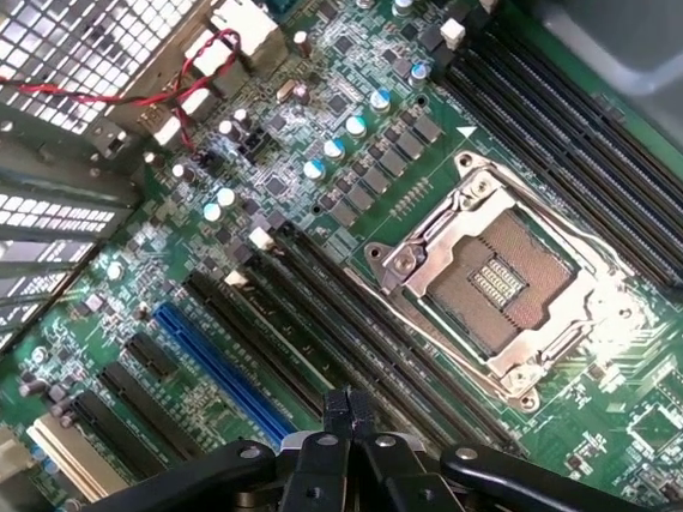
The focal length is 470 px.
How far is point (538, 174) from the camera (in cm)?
19.9
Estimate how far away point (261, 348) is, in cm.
21.0
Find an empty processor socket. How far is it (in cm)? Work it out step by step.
Location: (505, 278)
Opposite edges: (429, 214), (569, 348)
Size in pixels = √((569 - 429)² + (348 - 214)²) = 194 px
Real size ≈ 8.2 cm
Distance = focal length × real size / size in pixels = 470 × 8.2 / 194 = 19.9 cm
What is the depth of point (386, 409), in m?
0.211
